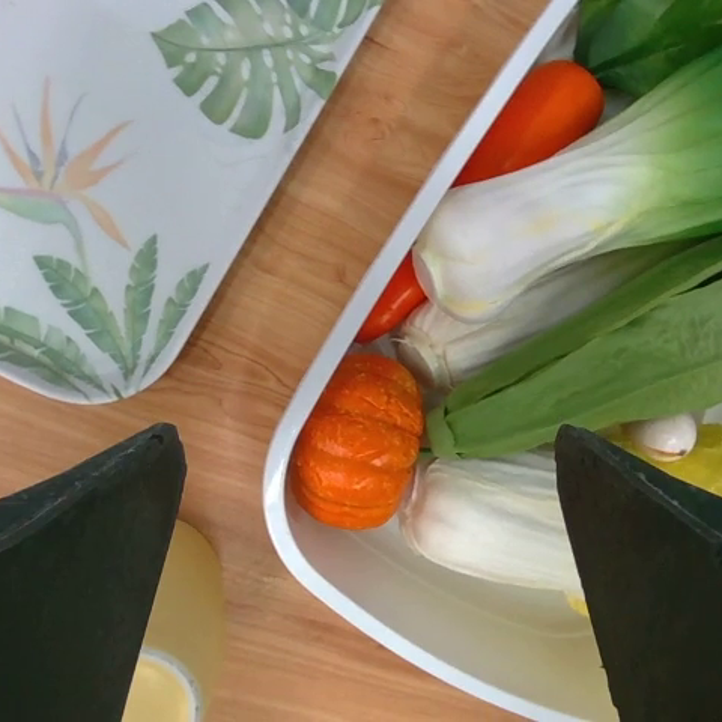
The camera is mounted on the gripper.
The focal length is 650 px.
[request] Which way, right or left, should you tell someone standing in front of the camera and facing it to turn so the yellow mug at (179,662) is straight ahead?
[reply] right
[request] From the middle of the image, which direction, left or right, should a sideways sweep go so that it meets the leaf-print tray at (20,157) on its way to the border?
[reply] left
